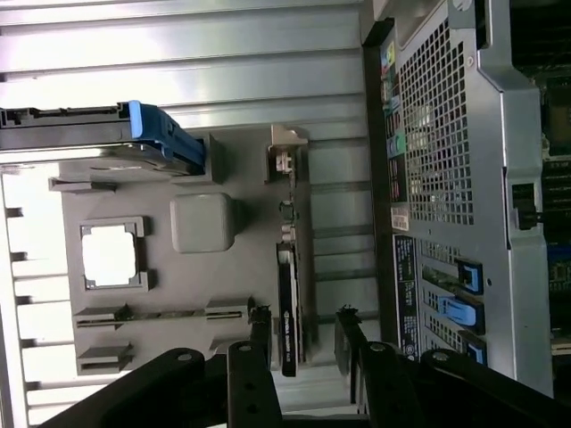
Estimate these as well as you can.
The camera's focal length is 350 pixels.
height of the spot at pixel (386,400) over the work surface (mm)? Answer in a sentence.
Its height is 241 millimeters.

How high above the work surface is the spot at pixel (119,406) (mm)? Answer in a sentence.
Its height is 242 millimeters.

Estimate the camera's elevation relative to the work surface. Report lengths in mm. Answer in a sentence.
It's 317 millimeters up.

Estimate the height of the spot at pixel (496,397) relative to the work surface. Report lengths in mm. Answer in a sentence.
Its height is 237 millimeters.

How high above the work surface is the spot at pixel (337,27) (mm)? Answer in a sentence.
It's 0 millimeters up.

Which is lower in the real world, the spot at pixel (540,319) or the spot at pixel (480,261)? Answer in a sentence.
It's the spot at pixel (480,261).

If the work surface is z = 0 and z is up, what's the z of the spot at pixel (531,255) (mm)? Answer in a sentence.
Its height is 164 millimeters.

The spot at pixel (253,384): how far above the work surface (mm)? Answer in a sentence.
It's 234 millimeters up.

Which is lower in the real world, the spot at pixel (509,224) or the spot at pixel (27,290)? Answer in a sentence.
The spot at pixel (27,290) is lower.

